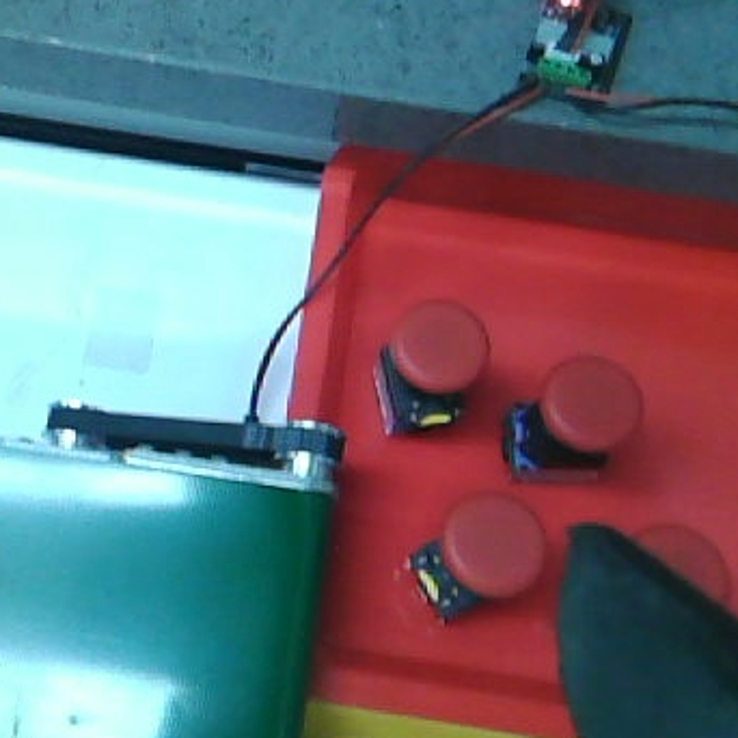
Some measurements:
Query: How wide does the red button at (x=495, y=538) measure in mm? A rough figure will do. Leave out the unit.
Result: 36
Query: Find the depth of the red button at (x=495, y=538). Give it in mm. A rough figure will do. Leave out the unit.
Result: 380
